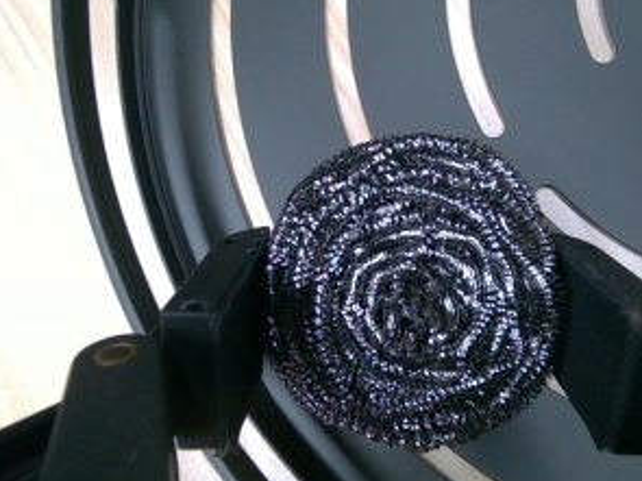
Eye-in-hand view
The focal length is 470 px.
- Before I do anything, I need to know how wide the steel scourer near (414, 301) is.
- about 4.4 centimeters
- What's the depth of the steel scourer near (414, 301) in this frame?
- about 6.8 centimeters
